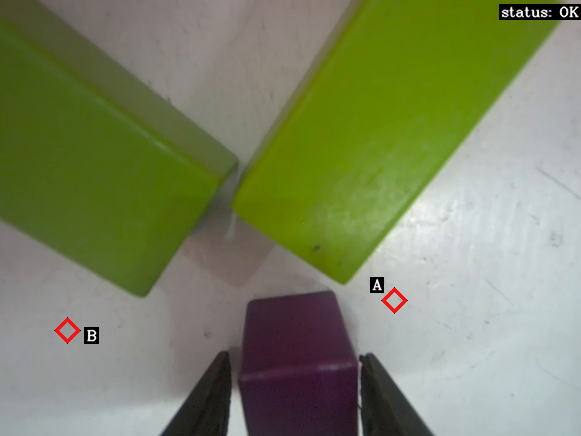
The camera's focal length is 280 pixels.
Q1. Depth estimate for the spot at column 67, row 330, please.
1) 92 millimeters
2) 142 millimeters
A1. 1)

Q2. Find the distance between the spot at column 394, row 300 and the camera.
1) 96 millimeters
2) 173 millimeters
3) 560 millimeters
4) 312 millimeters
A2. 1)

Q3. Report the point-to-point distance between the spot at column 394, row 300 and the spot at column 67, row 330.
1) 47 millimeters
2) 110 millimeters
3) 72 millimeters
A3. 2)

